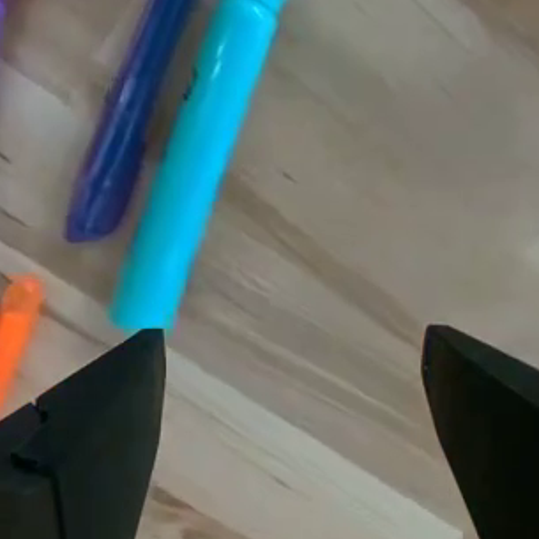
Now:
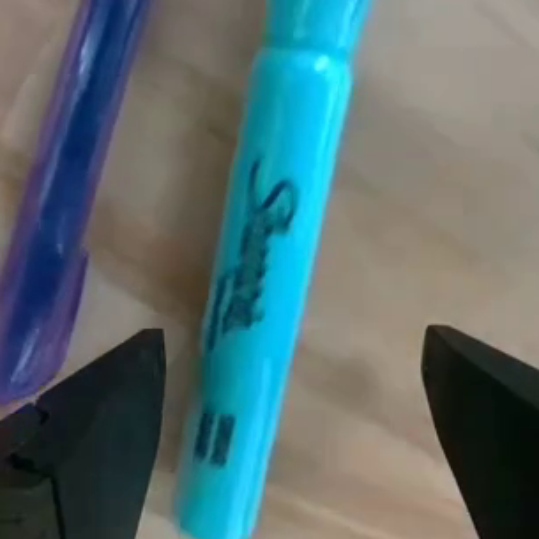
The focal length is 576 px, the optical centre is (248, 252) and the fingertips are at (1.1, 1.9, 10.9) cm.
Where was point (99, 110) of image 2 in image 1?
[164, 43]
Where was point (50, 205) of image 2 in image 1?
[126, 104]
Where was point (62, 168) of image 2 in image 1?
[137, 79]
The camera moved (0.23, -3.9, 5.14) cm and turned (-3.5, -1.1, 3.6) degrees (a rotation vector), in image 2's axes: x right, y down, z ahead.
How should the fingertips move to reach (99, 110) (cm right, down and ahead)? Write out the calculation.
In image 1: (164, 43)
Lens distortion: small
Without the rotation = (164, 43) rotated by (3.5, 1.1, -3.6) degrees = (159, 8)
Shift in y = 8 − 110 = -102 px
Pixels from centre = 8 − 252 = -244 px
Depth = (focal length × move down − pixels from centre × move ahead) / shift = (576 × (-3.9) − (-244) × 5.14) / (-102) = (-2246.4 − (-1254.16)) / (-102) = -992.24 / (-102) = 9.7 cm
Right of the camera = (x − centre x) × depth / focal length = (99 − 248) × 9.7 / 576 = -2.5 cm
Down from the camera = (y − centre y) × depth / focal length = (110 − 252) × 9.7 / 576 = -2.4 cm
From the fingertips = (right, down, depth) − fingertips = (-2.5, -2.4, 9.7) − (1.1, 1.9, 10.9) = (-3.6, -4.3, -1.2) cm
Would closing now pinch that exact spot? no
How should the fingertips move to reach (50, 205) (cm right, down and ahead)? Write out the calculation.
In image 1: (126, 104)
Lens distortion: small
Without the rotation = (126, 104) rotated by (3.5, 1.1, -3.6) degrees = (125, 74)
Shift in y = 74 − 205 = -131 px
Pixels from centre = 74 − 252 = -178 px
Depth = (focal length × move down − pixels from centre × move ahead) / shift = (576 × (-3.9) − (-178) × 5.14) / (-131) = (-2246.4 − (-914.92)) / (-131) = -1331.48 / (-131) = 10.2 cm
Right of the camera = (x − centre x) × depth / focal length = (50 − 248) × 10.2 / 576 = -3.5 cm
Down from the camera = (y − centre y) × depth / focal length = (205 − 252) × 10.2 / 576 = -0.8 cm
From the fingertips = (right, down, depth) − fingertips = (-3.5, -0.8, 10.2) − (1.1, 1.9, 10.9) = (-4.6, -2.7, -0.7) cm
Would closing now pinch that exact spot? no
